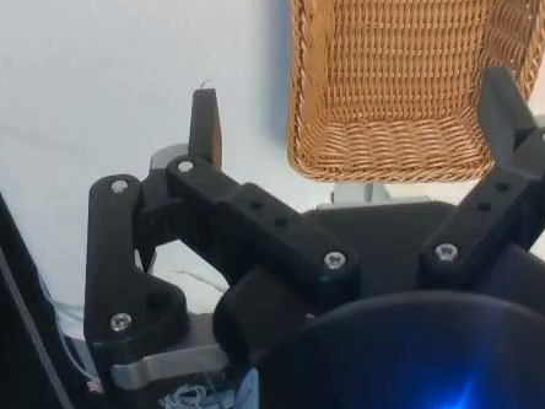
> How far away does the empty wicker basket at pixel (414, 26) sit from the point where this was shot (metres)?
Roughly 0.608 m.
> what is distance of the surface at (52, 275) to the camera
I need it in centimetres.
Roughly 87.9 cm.
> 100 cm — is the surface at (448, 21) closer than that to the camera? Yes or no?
Yes.
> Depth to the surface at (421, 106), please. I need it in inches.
Roughly 26.5 in.
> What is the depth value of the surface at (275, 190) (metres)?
Roughly 0.769 m.
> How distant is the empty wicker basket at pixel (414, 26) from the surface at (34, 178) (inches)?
Roughly 15.9 in.
